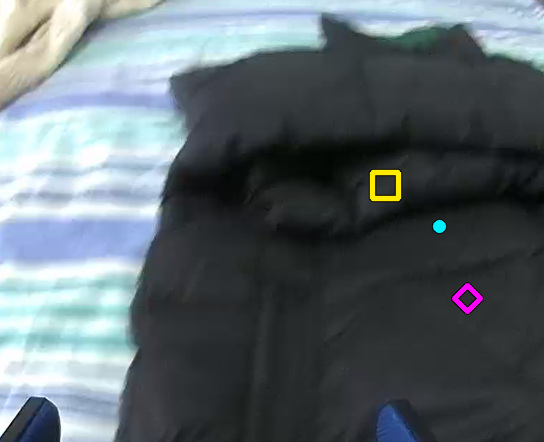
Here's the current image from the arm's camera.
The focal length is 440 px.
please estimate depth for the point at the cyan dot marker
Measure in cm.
24.5 cm
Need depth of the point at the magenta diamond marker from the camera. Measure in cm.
20.4 cm
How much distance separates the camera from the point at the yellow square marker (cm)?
25.4 cm
